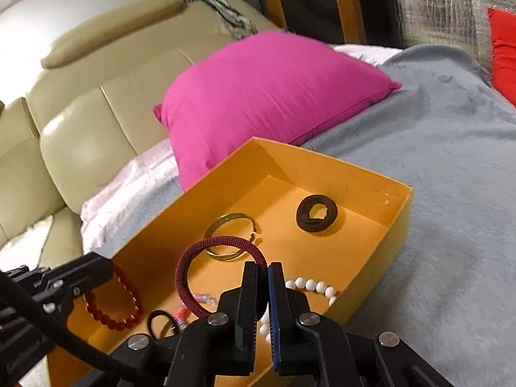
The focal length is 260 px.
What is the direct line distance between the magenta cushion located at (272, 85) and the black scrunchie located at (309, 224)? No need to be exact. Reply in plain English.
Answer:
The real-world distance between the magenta cushion located at (272, 85) and the black scrunchie located at (309, 224) is approximately 224 millimeters.
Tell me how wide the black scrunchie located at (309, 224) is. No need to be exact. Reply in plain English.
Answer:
To fit around the black scrunchie located at (309, 224), the fingers should spread 41 millimeters.
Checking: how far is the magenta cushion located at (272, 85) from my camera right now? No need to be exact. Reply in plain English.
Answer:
From the viewpoint of this photo, the magenta cushion located at (272, 85) is 352 millimeters away.
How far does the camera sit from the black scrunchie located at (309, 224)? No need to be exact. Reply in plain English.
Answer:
The black scrunchie located at (309, 224) is at a depth of 243 millimeters.
